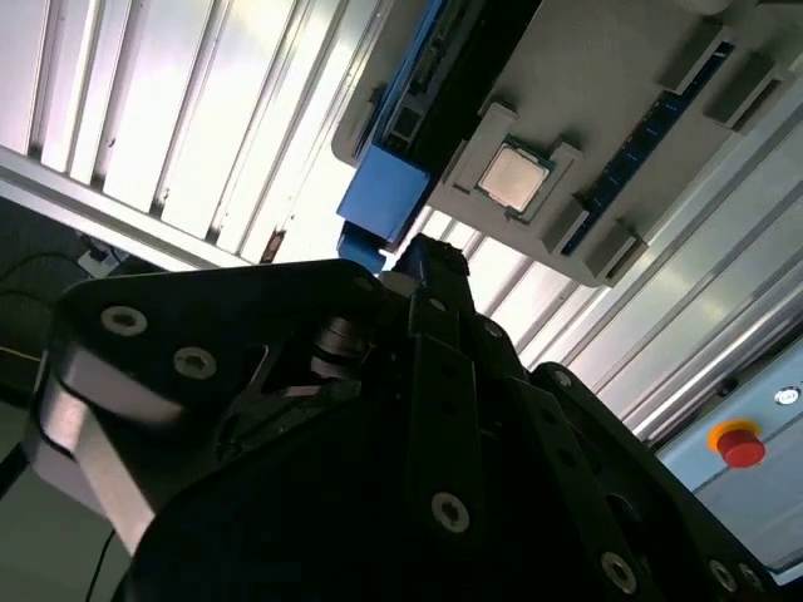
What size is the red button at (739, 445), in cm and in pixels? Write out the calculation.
Actual size ≈ 2.9 cm
Edges: (731, 430), (751, 465)
Size in the image = √((751 - 731)² + (465 - 430)²) = 40 px
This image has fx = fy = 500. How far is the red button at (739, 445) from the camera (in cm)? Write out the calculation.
Depth = focal length · actual size / size in the image = 500 · 2.9 / 40 = 36.2 cm
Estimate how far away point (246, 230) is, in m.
0.34
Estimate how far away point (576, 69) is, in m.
0.27
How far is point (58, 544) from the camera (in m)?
1.00
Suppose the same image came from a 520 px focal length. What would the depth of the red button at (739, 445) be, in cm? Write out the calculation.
Depth = focal length · actual size / size in the image = 520 · 2.9 / 40 = 37.7 cm
